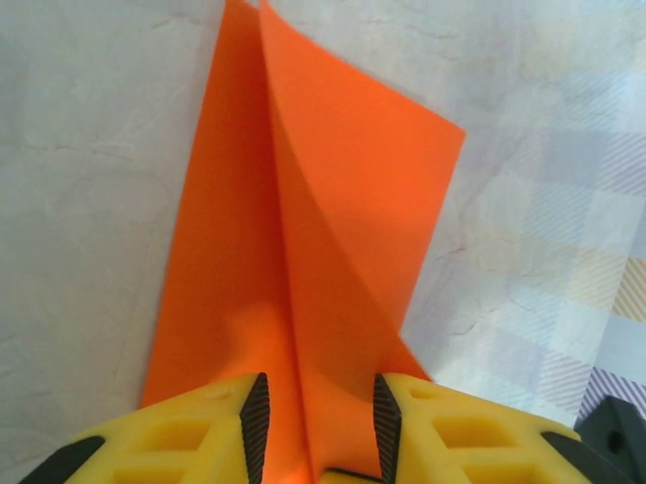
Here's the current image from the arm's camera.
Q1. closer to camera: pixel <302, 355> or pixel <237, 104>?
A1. Between pixel <302, 355> and pixel <237, 104>, the one closer to the camera is pixel <237, 104>.

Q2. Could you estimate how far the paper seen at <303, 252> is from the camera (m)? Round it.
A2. The photo places the paper seen at <303, 252> at a depth of 0.10 m.

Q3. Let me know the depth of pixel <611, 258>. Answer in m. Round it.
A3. The depth of pixel <611, 258> is 0.43 m.

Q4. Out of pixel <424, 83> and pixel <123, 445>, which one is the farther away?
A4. Of pixel <424, 83> and pixel <123, 445>, the one sitting further away is pixel <424, 83>.

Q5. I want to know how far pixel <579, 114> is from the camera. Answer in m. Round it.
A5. The estimated depth of pixel <579, 114> from the camera is 0.24 m.

